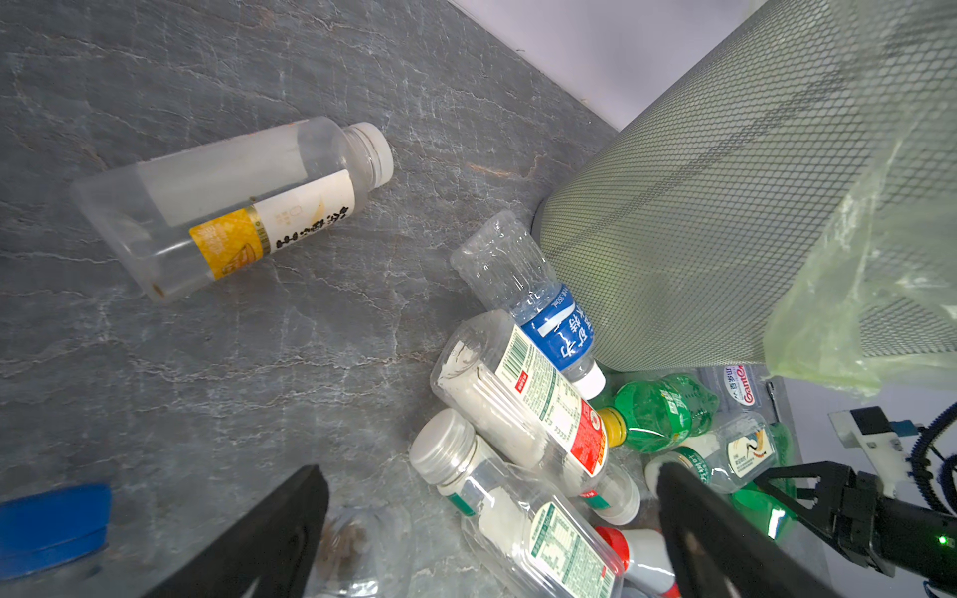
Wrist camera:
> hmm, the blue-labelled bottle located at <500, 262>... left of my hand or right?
right
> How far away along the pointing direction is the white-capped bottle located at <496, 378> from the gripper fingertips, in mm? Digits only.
95
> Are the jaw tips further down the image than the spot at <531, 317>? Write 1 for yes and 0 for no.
1
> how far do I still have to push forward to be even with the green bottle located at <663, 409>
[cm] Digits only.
16.7
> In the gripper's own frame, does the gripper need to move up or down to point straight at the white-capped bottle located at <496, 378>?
down
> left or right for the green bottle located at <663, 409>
right
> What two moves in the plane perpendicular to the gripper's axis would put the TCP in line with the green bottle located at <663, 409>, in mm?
right by 164, down by 138
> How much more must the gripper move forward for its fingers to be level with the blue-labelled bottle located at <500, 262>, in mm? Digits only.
170
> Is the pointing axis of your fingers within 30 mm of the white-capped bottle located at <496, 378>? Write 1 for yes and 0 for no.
0
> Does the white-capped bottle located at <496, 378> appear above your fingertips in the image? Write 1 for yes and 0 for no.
1
